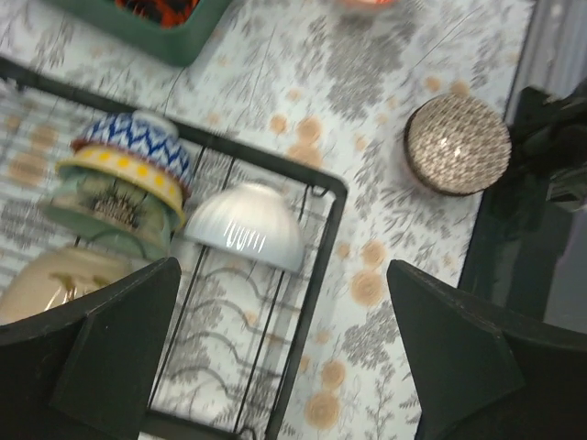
To fit around the white bowl at (245, 220), the fingers should spread 93 mm.
The green compartment tray at (178, 45) and the yellow-rimmed bowl at (98, 158) differ in depth, and the closer of them is the yellow-rimmed bowl.
